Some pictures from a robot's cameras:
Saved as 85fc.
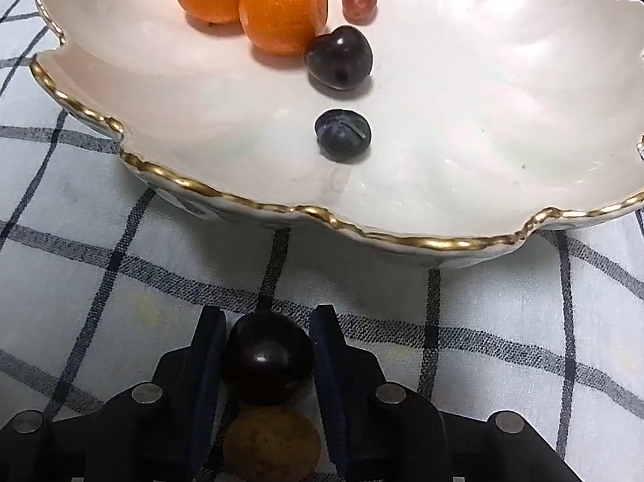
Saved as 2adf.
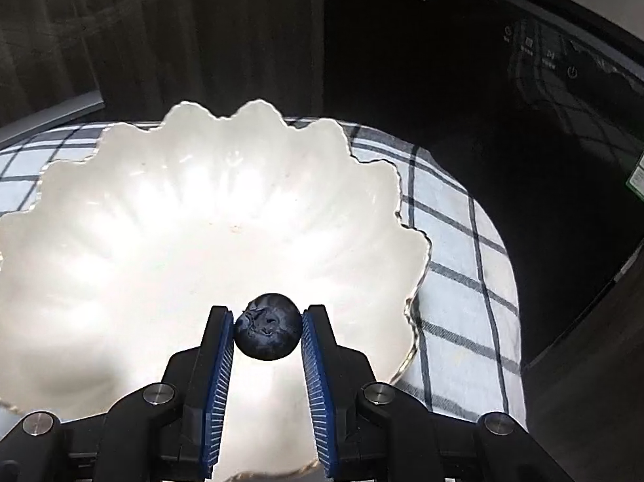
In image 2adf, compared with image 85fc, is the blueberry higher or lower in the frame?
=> lower
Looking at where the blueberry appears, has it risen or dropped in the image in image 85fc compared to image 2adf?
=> risen
